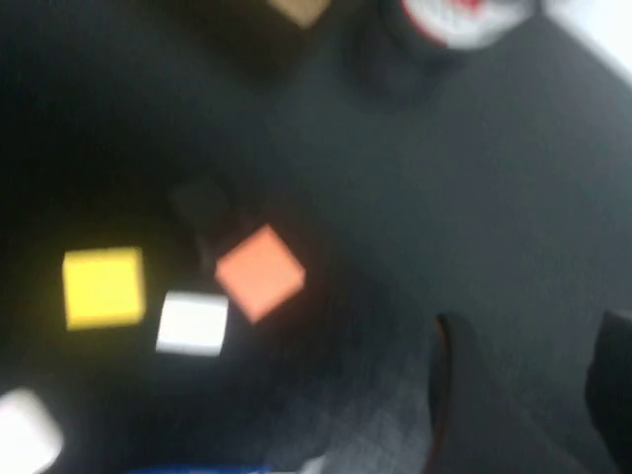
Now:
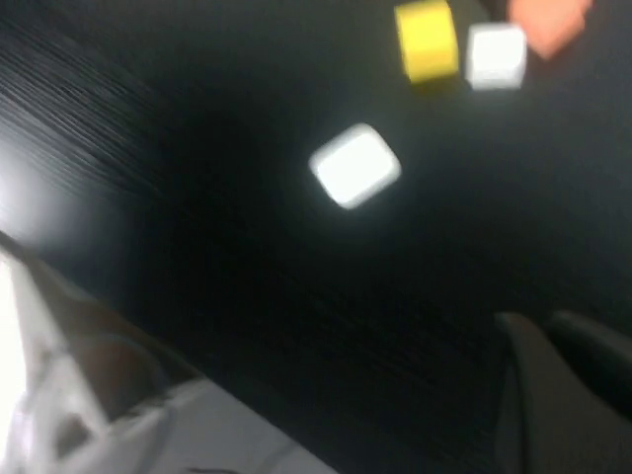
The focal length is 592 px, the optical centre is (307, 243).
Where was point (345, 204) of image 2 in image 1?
out of view
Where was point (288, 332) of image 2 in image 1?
out of view
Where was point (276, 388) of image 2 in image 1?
out of view
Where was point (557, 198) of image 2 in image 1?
out of view
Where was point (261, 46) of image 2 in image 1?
out of view
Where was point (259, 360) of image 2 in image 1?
out of view
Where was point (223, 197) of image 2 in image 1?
out of view
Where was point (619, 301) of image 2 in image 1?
out of view
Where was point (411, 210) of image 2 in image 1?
out of view
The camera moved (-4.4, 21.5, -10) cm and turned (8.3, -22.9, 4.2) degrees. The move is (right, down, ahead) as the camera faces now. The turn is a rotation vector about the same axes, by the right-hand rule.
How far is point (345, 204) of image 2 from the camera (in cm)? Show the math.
Match in image 1: out of view, so can't triangulate
Depth ≈ 41.8 cm
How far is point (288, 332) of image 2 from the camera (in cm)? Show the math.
Match in image 1: out of view, so can't triangulate
Depth ≈ 40.7 cm
